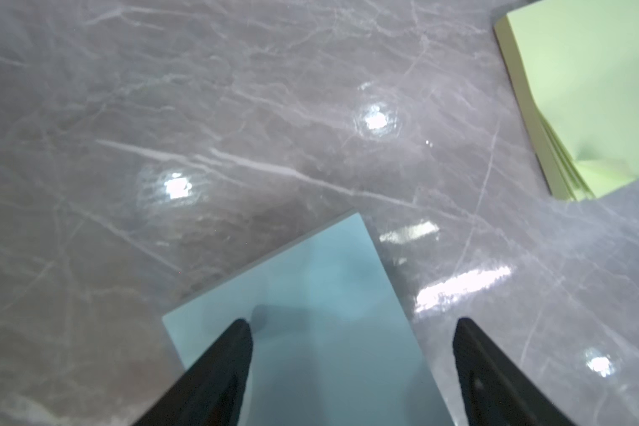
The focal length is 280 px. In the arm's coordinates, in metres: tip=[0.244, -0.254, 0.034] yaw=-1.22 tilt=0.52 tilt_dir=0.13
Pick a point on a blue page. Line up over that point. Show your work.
Blue page: at (319, 284)
Spot straight below the gripper: (352, 322)
Error right in the image ≈ -0.012 m
Error up in the image ≈ 0.013 m
Image right, in the arm's axes = (cos(yaw), sin(yaw)) = (cos(-1.22), sin(-1.22)) = (0.344, -0.939)
Image up, in the arm's axes = (-sin(yaw), cos(yaw)) = (0.939, 0.344)
Move = error right * image right + error up * image up = -0.012 * (0.344, -0.939) + 0.013 * (0.939, 0.344) = (0.008, 0.016) m
Target = tip + move = (0.244, -0.254) + (0.008, 0.016) = (0.252, -0.238) m
Length of the move = sqrt(0.008^2 + 0.016^2) = 0.018 m
Already lined up (within 0.02 m)? 0.018 < 0.02, so yes
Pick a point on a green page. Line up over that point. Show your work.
Green page: at (631, 105)
Spot straight below the gripper: (352, 322)
Error right in the image ≈ 0.112 m
Error up in the image ≈ 0.077 m
Image right, in the arm's axes = (cos(yaw), sin(yaw)) = (cos(-1.22), sin(-1.22)) = (0.344, -0.939)
Image up, in the arm's axes = (-sin(yaw), cos(yaw)) = (0.939, 0.344)
Move = error right * image right + error up * image up = 0.112 * (0.344, -0.939) + 0.077 * (0.939, 0.344) = (0.111, -0.079) m
Target = tip + move = (0.244, -0.254) + (0.111, -0.079) = (0.355, -0.333) m
Length of the move = sqrt(0.111^2 + (-0.079)^2) = 0.136 m
Already lined up (within 0.02 m)? 0.136 >= 0.02, so no
